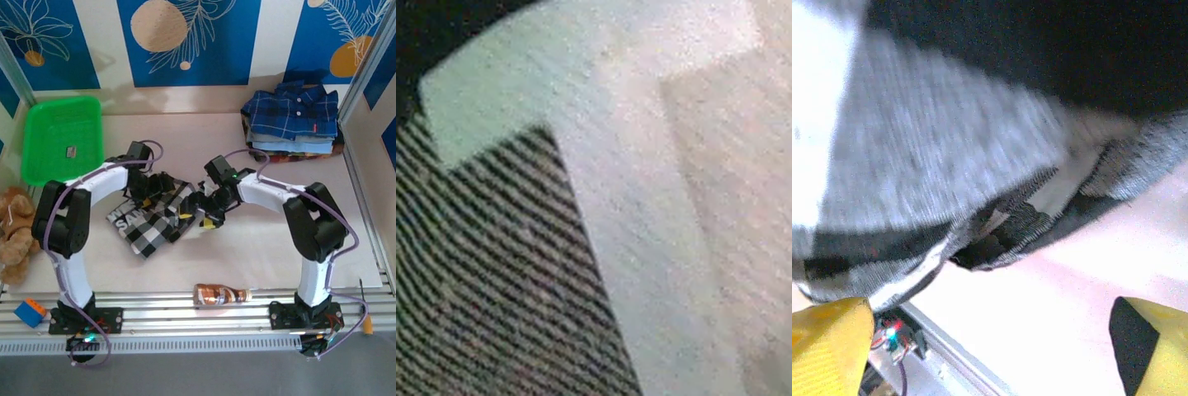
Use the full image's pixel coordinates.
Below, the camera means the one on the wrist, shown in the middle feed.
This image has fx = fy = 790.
- What's the depth to the checked cloth at [567, 274]?
(A) 0.077 metres (B) 0.111 metres
- A
- How far apart, point to point, are the checked cloth at [567, 274] and the spot at [607, 149]?
- 0.013 metres.
- What's the distance between the spot at [638, 109] and the spot at [451, 109]?
- 0.018 metres.
- The spot at [606, 63] and the spot at [561, 191]: distance?
(A) 0.055 metres (B) 0.026 metres (C) 0.115 metres (D) 0.013 metres
- D
- distance camera the spot at [607, 149]
(A) 0.129 metres (B) 0.221 metres (C) 0.044 metres (D) 0.076 metres
- D
